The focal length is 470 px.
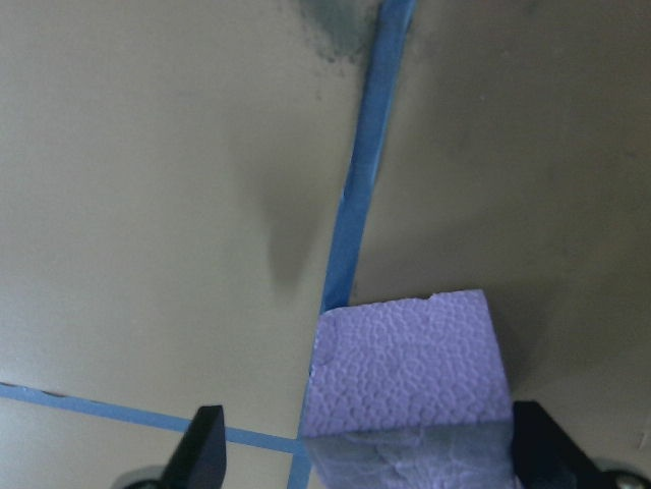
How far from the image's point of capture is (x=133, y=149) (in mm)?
157

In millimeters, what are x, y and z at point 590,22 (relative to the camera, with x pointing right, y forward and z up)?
(70, 127, 59)

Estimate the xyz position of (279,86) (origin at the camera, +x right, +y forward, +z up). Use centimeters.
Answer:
(-1.6, 14.3, 4.7)

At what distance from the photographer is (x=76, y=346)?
0.202 meters

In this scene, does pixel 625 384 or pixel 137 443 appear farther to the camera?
pixel 137 443

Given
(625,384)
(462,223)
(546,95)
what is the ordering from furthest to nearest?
1. (625,384)
2. (462,223)
3. (546,95)

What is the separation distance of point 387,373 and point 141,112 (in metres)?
0.112

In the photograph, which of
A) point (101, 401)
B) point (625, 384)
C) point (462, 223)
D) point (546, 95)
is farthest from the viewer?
point (101, 401)

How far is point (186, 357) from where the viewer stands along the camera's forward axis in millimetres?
199

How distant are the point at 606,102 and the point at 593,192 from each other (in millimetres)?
28

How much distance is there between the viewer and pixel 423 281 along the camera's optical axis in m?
0.171

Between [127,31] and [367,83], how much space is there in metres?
0.073

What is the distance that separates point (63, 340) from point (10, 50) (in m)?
0.117

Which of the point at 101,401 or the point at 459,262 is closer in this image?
the point at 459,262

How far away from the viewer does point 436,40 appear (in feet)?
0.436

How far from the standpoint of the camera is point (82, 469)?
0.243 metres

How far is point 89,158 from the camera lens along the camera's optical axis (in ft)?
0.524

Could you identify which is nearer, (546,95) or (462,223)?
(546,95)

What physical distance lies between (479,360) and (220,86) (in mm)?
113

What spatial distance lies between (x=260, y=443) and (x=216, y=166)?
0.135m

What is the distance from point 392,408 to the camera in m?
0.132

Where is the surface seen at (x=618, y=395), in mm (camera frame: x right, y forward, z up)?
(115, 187, -62)

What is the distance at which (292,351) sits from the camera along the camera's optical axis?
19.2cm
